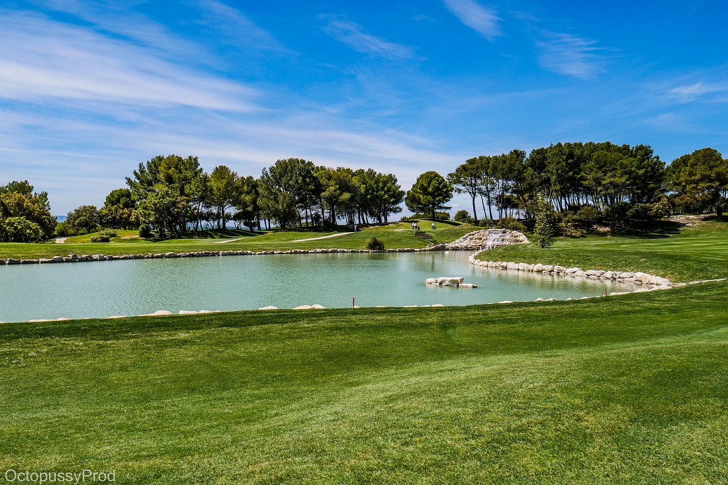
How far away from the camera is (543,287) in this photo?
2097cm

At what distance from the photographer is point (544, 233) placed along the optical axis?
33.3 m

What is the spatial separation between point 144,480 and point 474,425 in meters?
2.99

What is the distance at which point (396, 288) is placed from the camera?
20.8 meters

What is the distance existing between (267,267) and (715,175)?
60.1 m

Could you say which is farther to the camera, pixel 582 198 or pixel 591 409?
pixel 582 198

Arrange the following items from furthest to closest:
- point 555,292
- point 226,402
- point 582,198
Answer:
point 582,198
point 555,292
point 226,402

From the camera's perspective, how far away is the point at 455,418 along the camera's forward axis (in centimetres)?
439

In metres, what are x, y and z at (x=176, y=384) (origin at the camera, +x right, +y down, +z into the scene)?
(-2.80, 2.13, 6.28)

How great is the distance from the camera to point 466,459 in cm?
355

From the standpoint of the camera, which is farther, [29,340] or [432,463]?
[29,340]

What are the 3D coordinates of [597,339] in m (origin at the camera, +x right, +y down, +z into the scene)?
(4.87, 2.02, 8.77)

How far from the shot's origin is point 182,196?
64500 millimetres

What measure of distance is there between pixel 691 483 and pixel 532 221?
62.1 m

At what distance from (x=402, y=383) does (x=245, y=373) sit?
2.62 metres

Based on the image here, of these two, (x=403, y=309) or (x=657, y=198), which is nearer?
(x=403, y=309)

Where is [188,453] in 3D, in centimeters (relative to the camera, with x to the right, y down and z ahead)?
(-165, 198, 394)

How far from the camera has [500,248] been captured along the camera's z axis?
36.5m

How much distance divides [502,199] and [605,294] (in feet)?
177

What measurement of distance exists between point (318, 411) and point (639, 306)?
1121 centimetres

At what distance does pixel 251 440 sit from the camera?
4.21m

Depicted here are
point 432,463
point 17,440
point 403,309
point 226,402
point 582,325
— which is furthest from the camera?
point 403,309

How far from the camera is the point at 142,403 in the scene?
5461 mm
